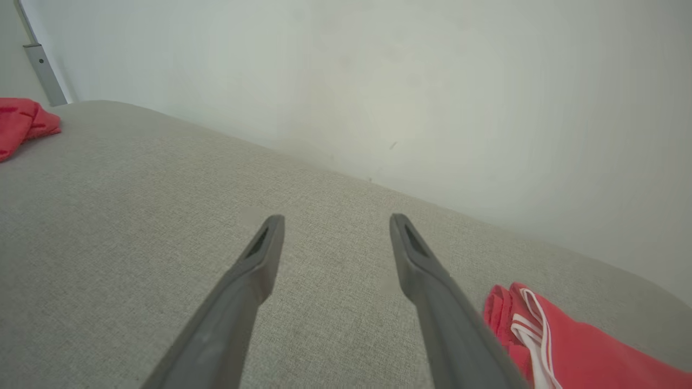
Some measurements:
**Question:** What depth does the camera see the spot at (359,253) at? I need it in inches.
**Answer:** approximately 10.0 inches

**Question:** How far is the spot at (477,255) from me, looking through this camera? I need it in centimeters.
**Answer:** approximately 28.2 centimeters

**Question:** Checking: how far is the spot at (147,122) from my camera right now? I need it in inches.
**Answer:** approximately 16.7 inches

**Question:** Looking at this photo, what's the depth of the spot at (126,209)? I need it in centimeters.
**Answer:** approximately 25.3 centimeters

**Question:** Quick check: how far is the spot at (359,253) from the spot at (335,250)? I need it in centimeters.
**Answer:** approximately 2.3 centimeters

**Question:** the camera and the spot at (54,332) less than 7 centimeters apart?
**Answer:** no

